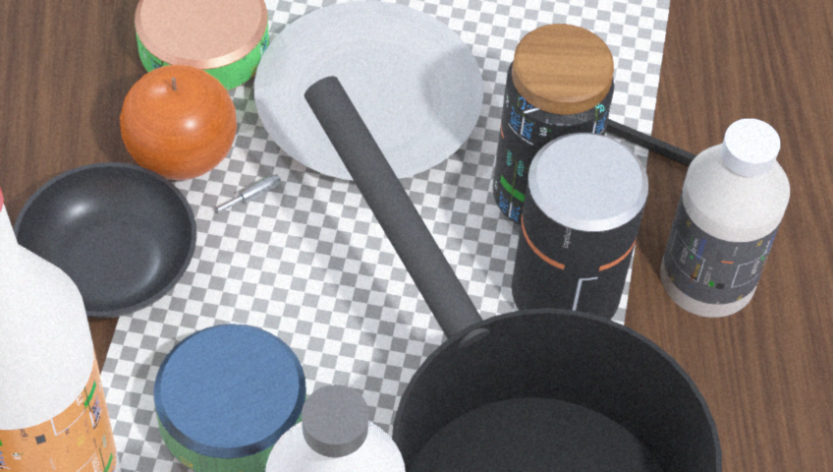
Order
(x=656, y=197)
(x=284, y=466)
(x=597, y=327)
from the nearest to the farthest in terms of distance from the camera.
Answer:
(x=284, y=466)
(x=597, y=327)
(x=656, y=197)

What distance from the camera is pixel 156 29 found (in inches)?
44.62

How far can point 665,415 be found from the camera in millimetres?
979

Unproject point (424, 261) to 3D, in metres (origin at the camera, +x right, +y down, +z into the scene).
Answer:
(0.005, 0.014, 0.965)

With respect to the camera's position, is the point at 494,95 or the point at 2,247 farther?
the point at 494,95

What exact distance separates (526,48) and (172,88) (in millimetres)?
217

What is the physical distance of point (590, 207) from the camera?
0.965m

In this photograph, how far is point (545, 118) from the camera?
100.6 centimetres

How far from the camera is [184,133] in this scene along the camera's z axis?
1.064 m

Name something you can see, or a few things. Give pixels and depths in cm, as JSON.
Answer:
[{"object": "jar", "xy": [549, 102], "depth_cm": 99.5}, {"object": "bowl", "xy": [111, 234], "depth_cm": 108.4}]

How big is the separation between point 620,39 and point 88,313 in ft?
1.321

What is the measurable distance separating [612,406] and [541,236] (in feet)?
0.362

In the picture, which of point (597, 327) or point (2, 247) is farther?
point (597, 327)

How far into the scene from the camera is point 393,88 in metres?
1.154

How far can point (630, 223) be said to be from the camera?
970 millimetres

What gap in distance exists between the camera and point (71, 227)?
1.084 metres

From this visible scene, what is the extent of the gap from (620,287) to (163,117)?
0.945 feet

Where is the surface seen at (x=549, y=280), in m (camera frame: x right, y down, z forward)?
(0.075, 0.025, 1.012)
